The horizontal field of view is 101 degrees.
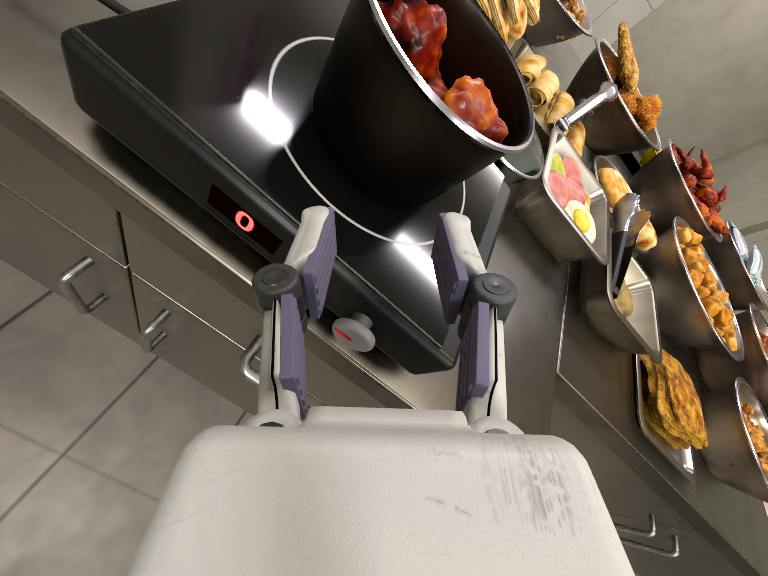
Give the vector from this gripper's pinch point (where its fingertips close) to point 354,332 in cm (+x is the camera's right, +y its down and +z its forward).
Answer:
(-2.0, 4.5, 6.9)

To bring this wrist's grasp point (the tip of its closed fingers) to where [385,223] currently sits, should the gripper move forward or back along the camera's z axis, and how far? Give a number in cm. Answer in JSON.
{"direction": "forward", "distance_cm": 8.9}

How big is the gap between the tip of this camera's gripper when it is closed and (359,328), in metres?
0.08

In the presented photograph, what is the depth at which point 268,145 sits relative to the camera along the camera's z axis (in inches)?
7.40

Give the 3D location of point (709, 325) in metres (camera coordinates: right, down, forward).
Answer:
(0.606, 0.070, 0.586)

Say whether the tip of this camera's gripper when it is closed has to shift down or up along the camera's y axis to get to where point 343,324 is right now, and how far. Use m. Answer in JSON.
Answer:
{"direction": "down", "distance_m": 0.040}

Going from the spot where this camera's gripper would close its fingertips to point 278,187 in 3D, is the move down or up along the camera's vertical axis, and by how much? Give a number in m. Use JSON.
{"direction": "up", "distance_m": 0.042}

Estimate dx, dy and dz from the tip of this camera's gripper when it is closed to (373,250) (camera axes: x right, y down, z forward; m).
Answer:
(-0.008, -0.009, 0.075)

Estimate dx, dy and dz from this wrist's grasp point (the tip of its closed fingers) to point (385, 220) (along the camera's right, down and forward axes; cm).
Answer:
(0.1, -3.2, 9.0)

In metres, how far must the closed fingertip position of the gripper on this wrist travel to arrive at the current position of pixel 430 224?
0.13

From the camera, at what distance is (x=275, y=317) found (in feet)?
0.30

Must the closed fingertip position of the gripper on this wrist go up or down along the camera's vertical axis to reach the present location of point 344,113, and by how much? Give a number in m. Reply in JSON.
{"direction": "up", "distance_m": 0.086}

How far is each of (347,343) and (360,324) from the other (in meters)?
0.03

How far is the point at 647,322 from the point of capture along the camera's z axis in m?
0.54

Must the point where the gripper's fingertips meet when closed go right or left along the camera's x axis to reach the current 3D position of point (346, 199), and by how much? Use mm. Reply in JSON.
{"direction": "left", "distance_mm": 26}

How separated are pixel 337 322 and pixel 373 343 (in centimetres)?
2.8

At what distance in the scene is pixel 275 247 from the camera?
0.20 metres

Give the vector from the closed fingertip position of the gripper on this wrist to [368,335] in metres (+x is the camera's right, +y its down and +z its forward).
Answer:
(-0.011, 0.047, 0.071)

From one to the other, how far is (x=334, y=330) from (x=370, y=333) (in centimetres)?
2.6

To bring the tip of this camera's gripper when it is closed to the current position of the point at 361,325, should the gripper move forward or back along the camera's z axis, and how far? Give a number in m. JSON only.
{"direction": "forward", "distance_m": 0.070}
